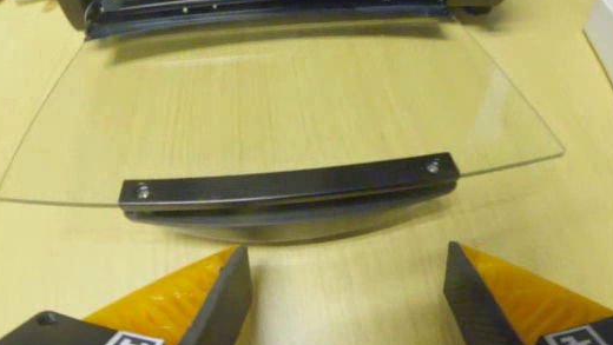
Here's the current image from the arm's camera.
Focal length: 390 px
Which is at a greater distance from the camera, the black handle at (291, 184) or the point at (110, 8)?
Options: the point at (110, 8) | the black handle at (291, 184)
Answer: the point at (110, 8)
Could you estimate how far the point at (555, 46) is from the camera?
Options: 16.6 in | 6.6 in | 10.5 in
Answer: 10.5 in
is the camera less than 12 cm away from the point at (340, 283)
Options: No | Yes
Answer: No
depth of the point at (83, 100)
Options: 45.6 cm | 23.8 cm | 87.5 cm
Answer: 23.8 cm
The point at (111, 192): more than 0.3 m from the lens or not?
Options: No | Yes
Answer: No
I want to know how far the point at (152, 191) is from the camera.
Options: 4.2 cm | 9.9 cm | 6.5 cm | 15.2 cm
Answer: 15.2 cm
